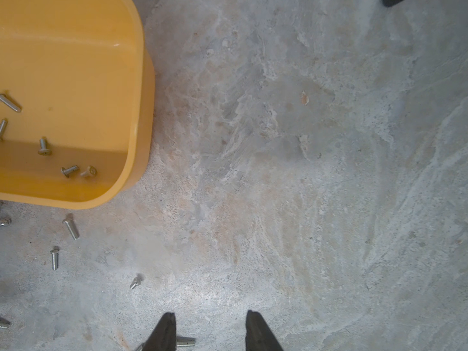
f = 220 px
How much more must the gripper move forward for its fingers to be level with the small silver screw at pixel (68, 221) (inches)? Roughly is fine. Format: JSON
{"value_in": 6}
Looking at this frame, should the TCP go left to align with the small silver screw at pixel (68, 221)? Format: JSON
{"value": true}
